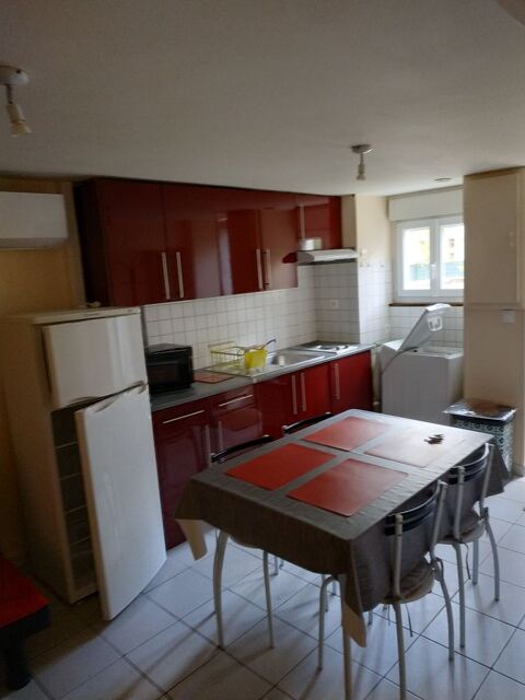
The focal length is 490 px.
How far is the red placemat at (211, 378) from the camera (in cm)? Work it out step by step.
Endpoints: (194, 373), (232, 378)
True size ≈ 26.1 cm
Apparent size = √((232 − 194)² + (378 − 373)²) = 38 px
Depth = focal length × true size ÷ apparent size = 490 × 26.1 ÷ 38 = 336.6 cm
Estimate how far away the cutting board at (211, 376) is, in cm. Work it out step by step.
Endpoints: (194, 374), (231, 378)
True size ≈ 26.0 cm
Apparent size = √((231 − 194)² + (378 − 374)²) = 37 px
Depth = focal length × true size ÷ apparent size = 490 × 26.0 ÷ 37 = 344.3 cm
